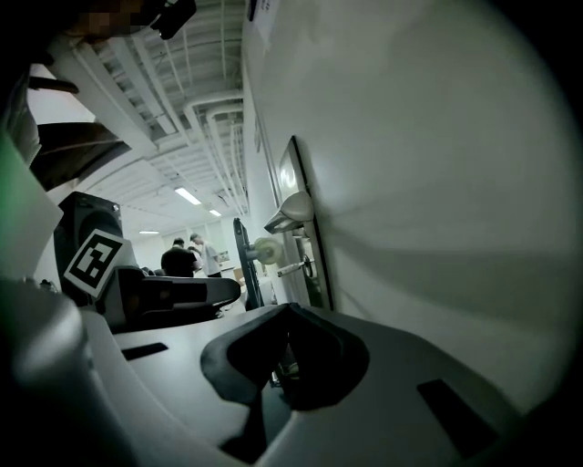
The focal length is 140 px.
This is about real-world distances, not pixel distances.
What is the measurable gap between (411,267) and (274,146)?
31.5 centimetres

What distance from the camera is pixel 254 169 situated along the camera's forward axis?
940mm

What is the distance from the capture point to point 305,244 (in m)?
0.211

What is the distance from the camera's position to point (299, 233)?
218 millimetres

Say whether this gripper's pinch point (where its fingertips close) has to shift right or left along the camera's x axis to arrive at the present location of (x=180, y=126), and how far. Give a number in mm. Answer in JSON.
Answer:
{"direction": "left", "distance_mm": 1079}

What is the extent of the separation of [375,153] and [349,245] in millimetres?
89

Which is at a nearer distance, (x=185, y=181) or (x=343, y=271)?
(x=343, y=271)

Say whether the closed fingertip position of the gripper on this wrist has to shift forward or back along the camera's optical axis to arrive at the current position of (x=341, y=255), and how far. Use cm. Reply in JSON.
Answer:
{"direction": "forward", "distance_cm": 4.7}

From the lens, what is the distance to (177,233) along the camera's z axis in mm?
3521

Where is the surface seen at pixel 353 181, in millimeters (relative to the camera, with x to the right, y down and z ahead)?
(56, -47, 110)

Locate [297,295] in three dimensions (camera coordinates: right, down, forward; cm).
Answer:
(3.2, 24.9, 54.7)

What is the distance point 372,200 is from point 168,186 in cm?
336.1

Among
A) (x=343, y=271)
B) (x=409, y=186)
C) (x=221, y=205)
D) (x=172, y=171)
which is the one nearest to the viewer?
(x=409, y=186)

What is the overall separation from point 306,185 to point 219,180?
8.887ft

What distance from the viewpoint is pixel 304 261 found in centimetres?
22.5

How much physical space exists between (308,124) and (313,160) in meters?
0.047

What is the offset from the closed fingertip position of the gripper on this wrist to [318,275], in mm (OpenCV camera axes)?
(49, 4, 90)

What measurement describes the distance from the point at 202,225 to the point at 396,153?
14.748 ft

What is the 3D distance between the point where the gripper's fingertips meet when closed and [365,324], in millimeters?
65

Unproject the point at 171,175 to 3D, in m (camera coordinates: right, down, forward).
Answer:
(-2.235, -1.148, 2.014)

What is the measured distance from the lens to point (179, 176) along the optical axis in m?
2.125

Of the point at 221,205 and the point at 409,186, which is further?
the point at 221,205

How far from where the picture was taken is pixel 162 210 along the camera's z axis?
8.701 feet

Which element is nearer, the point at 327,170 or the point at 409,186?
the point at 409,186

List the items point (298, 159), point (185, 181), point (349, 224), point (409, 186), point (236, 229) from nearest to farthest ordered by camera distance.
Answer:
point (409, 186)
point (349, 224)
point (298, 159)
point (236, 229)
point (185, 181)

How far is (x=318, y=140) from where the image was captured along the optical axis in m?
0.136

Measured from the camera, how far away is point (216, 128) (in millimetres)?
1133
